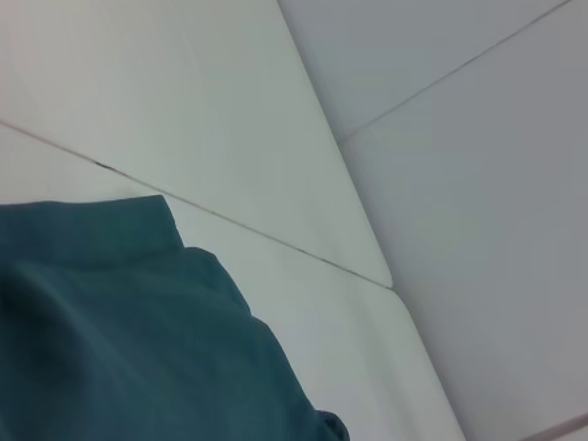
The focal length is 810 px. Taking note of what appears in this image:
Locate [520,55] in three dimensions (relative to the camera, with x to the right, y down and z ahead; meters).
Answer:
(0.228, -0.167, 0.843)

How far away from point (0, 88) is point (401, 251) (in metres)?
0.54

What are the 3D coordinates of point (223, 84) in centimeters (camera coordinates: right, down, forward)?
(-6.1, -11.8, 70.4)

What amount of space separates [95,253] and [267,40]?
53.5 centimetres

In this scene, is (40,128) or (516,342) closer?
(40,128)

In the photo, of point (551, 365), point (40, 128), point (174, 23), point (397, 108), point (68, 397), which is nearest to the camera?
point (68, 397)

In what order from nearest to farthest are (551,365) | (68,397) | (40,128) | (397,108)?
(68,397) < (40,128) < (551,365) < (397,108)

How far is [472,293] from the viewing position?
829 millimetres

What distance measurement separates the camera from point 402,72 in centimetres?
91.1

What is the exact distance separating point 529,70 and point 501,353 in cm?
28.4

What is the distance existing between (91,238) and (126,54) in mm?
197

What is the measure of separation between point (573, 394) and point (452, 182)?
9.40 inches

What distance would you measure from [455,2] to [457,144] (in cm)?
15.8

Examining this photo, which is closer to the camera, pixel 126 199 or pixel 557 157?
pixel 126 199

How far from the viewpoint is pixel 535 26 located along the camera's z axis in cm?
84.0

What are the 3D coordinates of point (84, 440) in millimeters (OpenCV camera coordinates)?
(-85, 90, 329)

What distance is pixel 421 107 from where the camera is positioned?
0.89 m

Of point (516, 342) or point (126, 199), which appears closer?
point (126, 199)

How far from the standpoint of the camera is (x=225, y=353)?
467 mm

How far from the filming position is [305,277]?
64.7 cm

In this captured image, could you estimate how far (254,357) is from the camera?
492 mm

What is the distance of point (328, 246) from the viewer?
733 mm

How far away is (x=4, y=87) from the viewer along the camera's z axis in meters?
0.42
